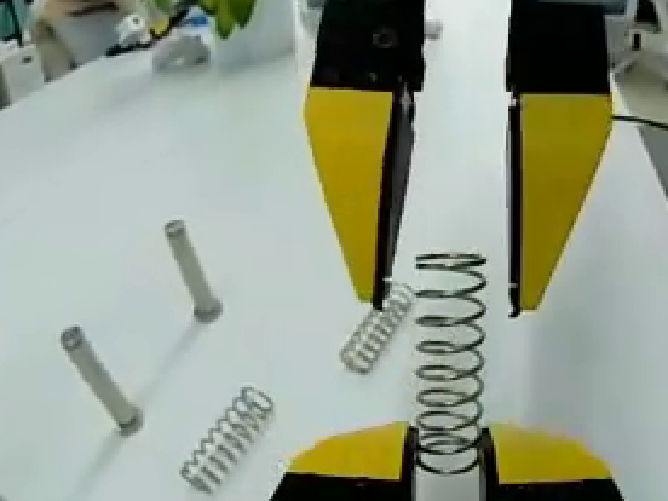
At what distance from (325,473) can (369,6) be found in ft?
0.324

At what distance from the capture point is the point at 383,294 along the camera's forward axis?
4.44 inches

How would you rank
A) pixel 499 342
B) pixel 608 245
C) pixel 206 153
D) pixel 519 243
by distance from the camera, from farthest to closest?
pixel 206 153
pixel 608 245
pixel 499 342
pixel 519 243

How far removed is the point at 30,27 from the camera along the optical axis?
133.9 cm

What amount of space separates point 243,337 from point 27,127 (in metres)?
0.737

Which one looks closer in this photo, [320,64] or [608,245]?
[320,64]

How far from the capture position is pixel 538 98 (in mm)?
94

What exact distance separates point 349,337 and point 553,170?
0.158m

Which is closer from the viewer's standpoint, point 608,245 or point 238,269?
point 608,245

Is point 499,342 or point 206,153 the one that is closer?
point 499,342

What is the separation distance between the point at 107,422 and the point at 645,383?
247 mm

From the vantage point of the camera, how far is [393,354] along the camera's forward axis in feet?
0.764

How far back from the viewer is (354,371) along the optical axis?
229mm

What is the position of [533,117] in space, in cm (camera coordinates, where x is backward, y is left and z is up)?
(-9.5, -4.0, 2.7)

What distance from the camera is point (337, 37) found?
10.9 cm

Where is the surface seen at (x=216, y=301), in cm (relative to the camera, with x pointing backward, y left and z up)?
(-28.9, 6.8, -3.0)

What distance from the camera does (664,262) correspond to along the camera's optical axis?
237 millimetres

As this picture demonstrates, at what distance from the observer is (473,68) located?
22.56 inches

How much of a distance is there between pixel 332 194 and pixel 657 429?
0.159 metres

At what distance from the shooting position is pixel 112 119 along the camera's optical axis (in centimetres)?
66.3

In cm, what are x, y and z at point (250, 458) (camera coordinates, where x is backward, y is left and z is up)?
(-20.0, 3.8, -8.6)

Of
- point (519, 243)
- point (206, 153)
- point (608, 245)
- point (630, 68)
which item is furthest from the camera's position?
point (630, 68)

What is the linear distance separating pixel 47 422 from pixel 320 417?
0.494ft
